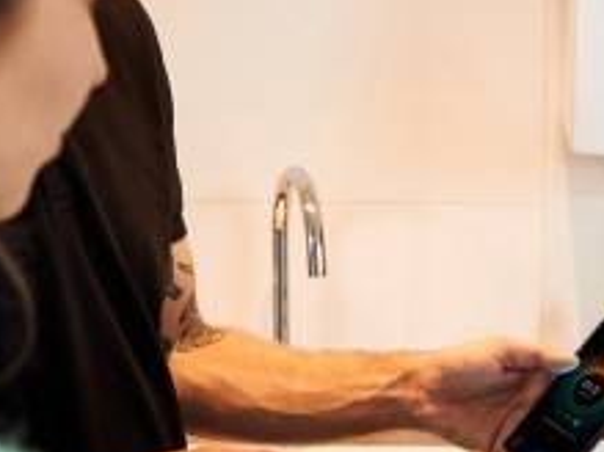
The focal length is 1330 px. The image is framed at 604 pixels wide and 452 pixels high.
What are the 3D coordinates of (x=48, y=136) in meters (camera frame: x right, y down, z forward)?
(-0.09, -0.03, 0.49)

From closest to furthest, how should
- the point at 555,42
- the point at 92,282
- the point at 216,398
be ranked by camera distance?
the point at 92,282 → the point at 216,398 → the point at 555,42

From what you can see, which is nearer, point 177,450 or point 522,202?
point 177,450

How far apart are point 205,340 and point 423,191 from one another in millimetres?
446

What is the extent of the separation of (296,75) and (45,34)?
103 centimetres

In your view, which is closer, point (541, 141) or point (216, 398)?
point (216, 398)

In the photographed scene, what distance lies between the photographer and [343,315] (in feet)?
5.13

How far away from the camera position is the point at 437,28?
1435 millimetres

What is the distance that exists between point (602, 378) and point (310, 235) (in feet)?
1.35

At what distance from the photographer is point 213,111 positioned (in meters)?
1.50

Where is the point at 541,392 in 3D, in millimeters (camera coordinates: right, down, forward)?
(191, 134, 1050)

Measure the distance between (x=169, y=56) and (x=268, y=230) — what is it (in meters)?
0.22

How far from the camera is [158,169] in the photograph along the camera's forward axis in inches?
40.7

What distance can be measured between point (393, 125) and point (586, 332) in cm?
34

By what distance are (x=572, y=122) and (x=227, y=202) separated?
420 millimetres

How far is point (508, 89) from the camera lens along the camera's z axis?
56.9 inches

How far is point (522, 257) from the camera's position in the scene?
151 centimetres

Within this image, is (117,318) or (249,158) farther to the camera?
(249,158)

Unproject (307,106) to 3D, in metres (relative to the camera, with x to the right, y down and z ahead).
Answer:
(0.01, -0.13, 1.49)

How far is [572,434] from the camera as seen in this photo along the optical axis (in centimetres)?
103

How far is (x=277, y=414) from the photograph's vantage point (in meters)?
1.09

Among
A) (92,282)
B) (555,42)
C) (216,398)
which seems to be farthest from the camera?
(555,42)

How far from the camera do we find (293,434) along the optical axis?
3.60ft
